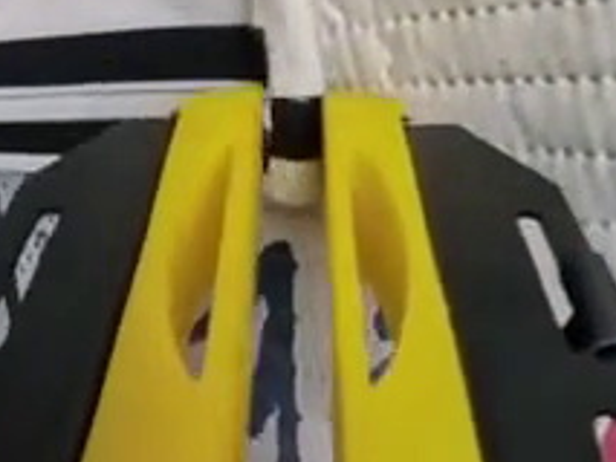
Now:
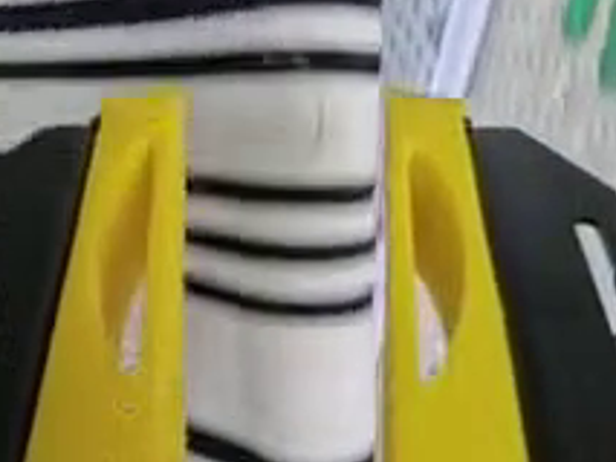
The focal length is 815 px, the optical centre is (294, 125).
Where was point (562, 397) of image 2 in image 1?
on the gripper
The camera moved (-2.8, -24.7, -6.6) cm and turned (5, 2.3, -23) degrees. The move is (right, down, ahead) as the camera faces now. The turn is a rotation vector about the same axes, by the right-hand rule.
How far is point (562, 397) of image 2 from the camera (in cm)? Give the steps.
In image 1: it moves with the camera, so can't triangulate
Estimated depth ~ 7.4 cm
